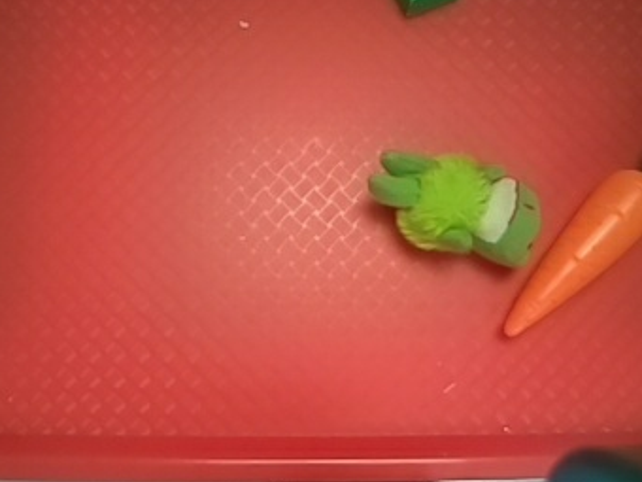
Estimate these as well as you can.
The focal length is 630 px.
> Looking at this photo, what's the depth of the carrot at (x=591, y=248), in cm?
Approximately 27.4 cm
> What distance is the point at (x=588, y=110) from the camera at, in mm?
Approximately 307 mm
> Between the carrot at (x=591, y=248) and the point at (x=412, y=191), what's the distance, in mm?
Approximately 84 mm
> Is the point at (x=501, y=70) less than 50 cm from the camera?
Yes
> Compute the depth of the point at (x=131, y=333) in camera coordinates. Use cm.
Approximately 28.1 cm
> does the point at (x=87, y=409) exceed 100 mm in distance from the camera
Yes
